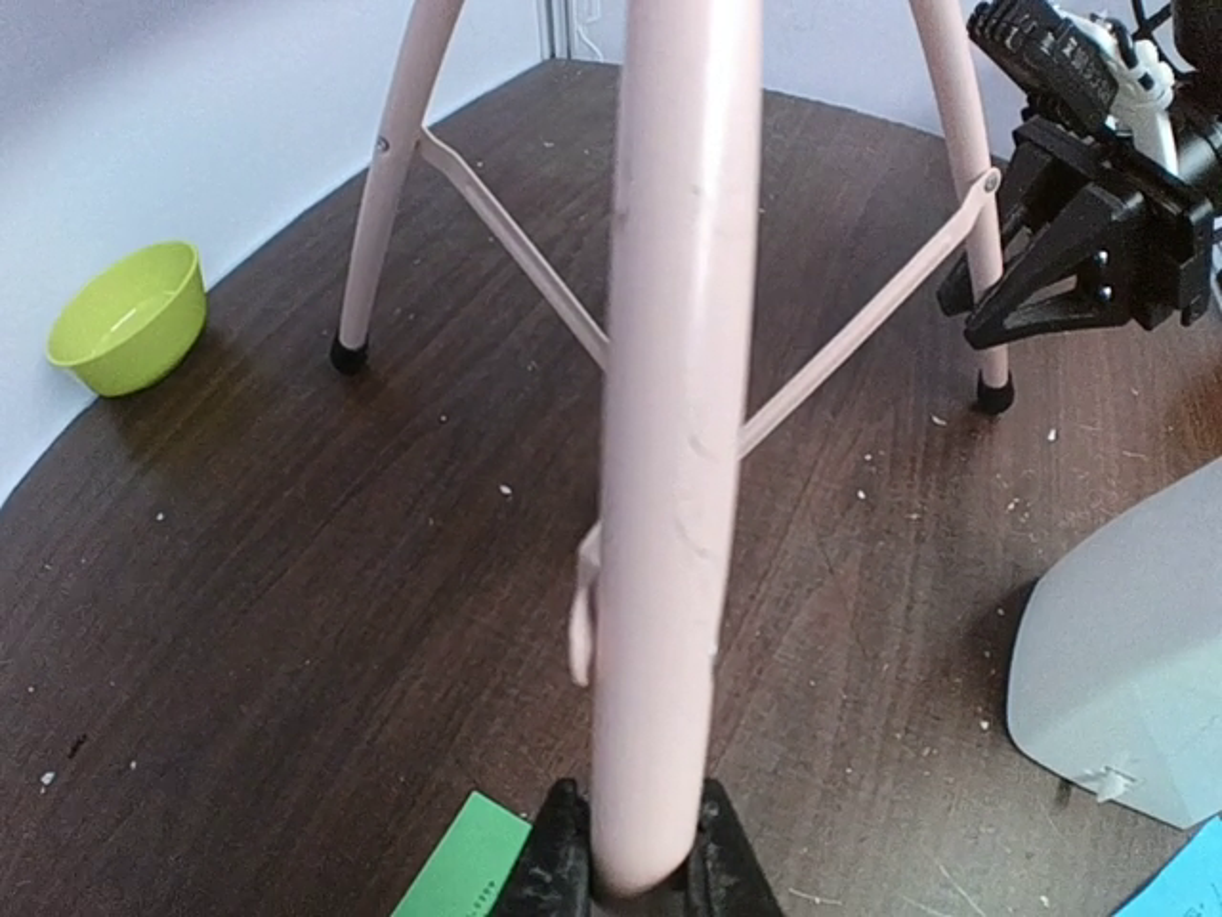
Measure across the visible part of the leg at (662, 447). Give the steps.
Actual span ≈ 1.2 cm
Edges: (604, 445), (737, 451)
Span in the image = sqrt((737 - 604)^2 + (451 - 445)^2) = 133 px
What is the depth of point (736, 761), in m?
0.201
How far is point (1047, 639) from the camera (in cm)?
19.5
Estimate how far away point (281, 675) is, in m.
0.217
